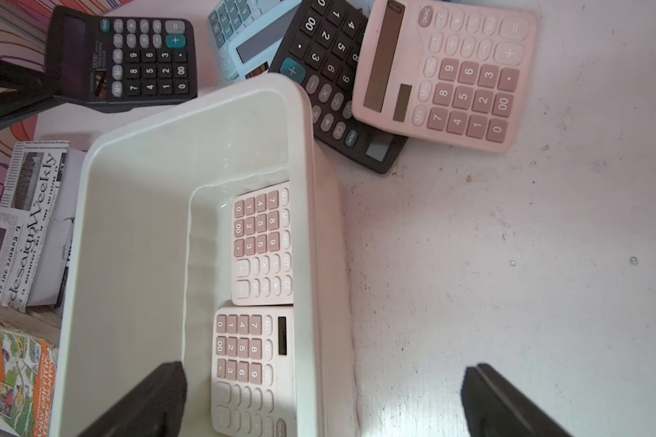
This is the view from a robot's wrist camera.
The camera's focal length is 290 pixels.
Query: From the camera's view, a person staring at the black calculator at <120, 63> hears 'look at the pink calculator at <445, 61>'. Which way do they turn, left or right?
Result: right
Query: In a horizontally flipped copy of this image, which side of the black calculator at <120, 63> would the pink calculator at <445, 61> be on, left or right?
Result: left
